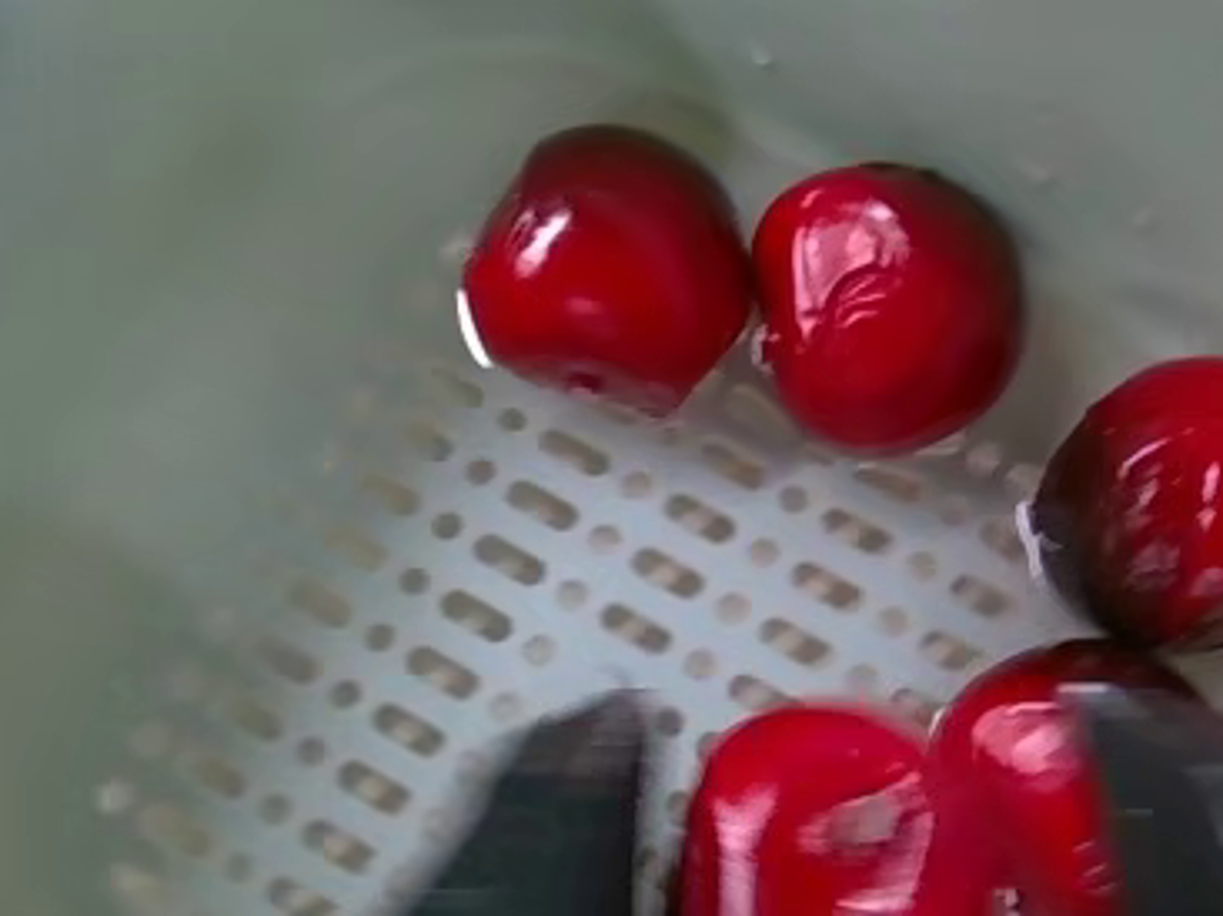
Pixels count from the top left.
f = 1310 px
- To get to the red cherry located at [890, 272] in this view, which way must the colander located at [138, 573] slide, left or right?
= right
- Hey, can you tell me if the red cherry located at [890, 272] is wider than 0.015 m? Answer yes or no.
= yes
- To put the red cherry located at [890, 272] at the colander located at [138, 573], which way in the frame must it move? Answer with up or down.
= down
